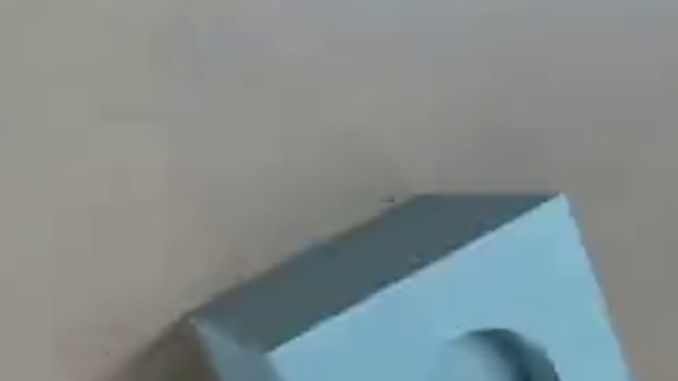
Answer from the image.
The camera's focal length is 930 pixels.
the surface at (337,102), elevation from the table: 0.0 centimeters
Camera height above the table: 29.3 centimeters
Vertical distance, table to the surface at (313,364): 7.8 centimeters
